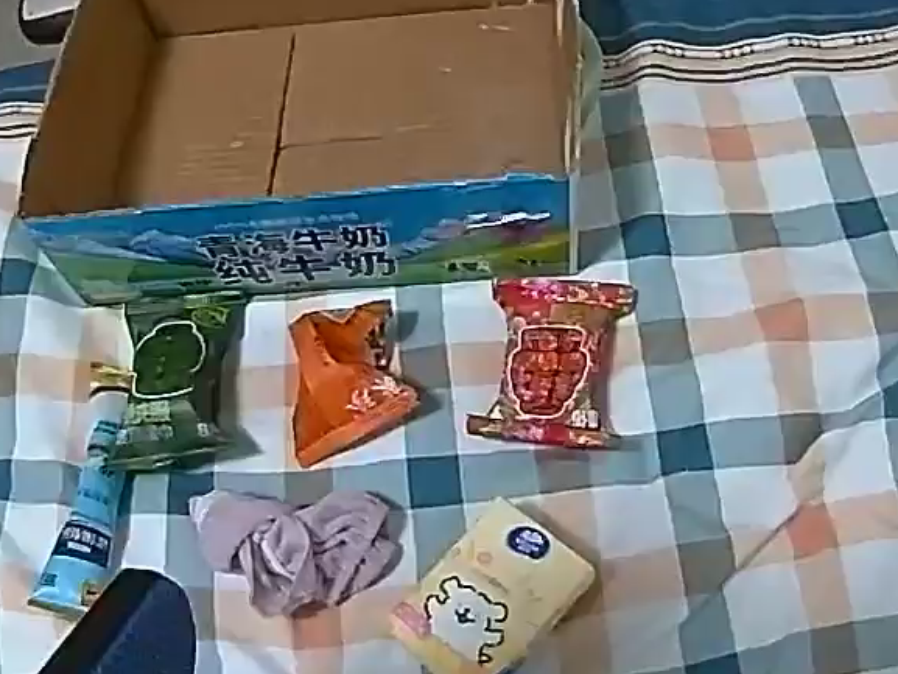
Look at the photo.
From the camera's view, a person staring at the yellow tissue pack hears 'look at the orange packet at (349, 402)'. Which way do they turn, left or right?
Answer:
left
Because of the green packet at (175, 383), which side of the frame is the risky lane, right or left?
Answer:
left
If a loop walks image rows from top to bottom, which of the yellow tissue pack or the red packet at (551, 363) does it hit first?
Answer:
the red packet
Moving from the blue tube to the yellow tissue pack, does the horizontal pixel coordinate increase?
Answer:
yes
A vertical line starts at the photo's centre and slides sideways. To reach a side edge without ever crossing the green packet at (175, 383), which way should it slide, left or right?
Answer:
right
